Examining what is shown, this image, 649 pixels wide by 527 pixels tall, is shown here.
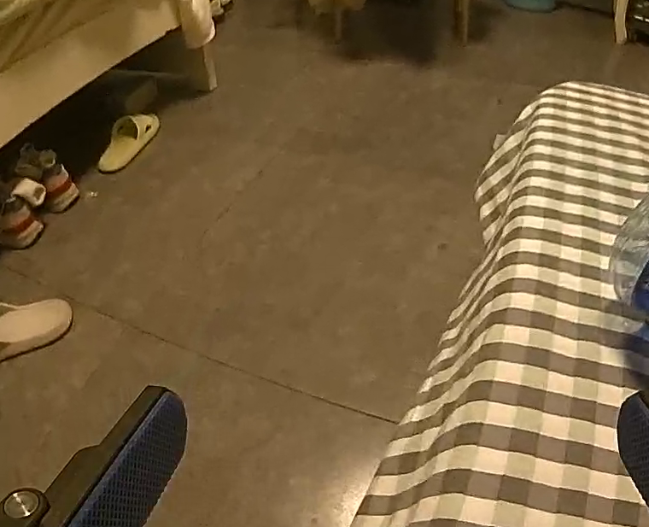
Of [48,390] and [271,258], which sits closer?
[48,390]

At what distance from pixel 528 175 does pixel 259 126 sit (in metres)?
1.174

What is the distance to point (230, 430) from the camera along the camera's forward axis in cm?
74.6

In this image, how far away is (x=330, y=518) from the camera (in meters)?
0.643

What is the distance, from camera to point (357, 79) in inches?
61.52

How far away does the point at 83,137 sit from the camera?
55.71 inches

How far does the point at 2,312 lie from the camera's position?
893 millimetres

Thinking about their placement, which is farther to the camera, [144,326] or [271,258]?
[271,258]

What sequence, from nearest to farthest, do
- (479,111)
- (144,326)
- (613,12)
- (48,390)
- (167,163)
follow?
(48,390) < (144,326) < (167,163) < (479,111) < (613,12)

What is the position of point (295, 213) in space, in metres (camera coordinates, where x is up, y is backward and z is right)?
(0.103, -1.097, -0.061)

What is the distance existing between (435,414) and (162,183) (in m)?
1.120

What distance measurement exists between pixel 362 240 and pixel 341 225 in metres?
0.064

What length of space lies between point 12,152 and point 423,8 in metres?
1.720

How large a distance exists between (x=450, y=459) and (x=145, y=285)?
890mm

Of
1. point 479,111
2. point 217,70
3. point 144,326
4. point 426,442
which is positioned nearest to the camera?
point 426,442

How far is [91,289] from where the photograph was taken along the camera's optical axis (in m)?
0.969

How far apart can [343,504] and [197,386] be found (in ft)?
0.974

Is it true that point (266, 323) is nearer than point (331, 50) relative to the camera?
Yes

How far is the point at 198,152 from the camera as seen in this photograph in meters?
1.300

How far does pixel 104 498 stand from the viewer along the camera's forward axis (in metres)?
0.079

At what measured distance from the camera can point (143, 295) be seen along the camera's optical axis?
3.122 feet

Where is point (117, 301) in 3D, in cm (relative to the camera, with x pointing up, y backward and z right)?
(-7.3, -94.6, -39.5)

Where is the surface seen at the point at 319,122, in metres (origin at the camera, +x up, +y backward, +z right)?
(0.374, -1.370, -0.018)
